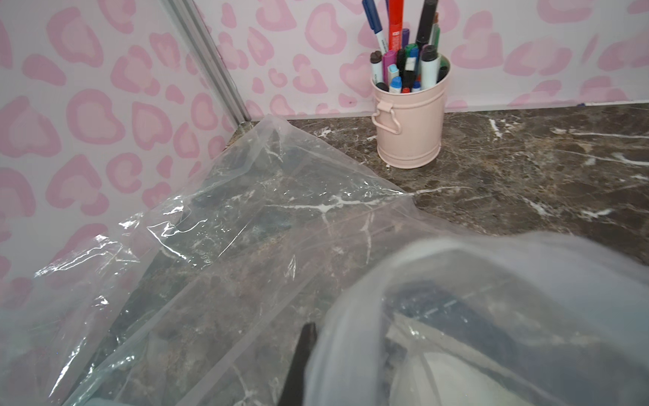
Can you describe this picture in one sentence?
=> Clear plastic sheeting or bags lie on a dark marble-patterned surface, with a pink cup of pens and markers standing near walls covered in pink hearts.
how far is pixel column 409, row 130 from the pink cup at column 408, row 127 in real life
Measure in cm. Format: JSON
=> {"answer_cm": 0.4}
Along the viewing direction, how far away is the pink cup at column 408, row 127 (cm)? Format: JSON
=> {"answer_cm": 31.3}
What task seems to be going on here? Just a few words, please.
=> Possibly handling clear plastic bags
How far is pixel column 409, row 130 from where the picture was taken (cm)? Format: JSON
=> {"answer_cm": 31.6}
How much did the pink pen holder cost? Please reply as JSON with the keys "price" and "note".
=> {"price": null, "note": "The photo doesn't show what the pen holder cost, so I can't tell."}
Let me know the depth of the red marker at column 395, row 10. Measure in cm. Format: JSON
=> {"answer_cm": 24.6}
